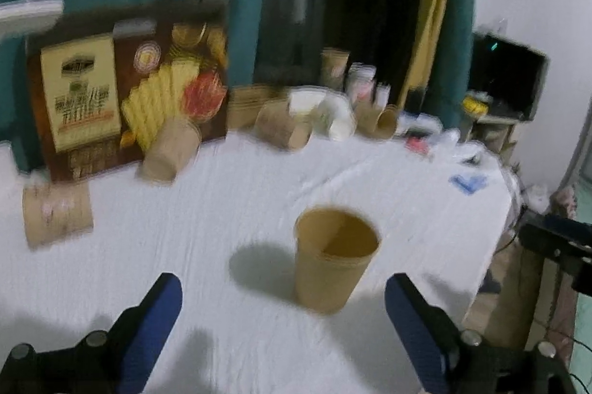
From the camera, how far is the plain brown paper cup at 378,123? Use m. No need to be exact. 0.62 m
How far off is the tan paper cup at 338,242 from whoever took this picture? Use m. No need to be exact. 0.27 m
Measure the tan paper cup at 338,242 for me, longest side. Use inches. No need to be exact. 4 in
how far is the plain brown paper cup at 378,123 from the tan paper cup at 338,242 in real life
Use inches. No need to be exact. 17 in
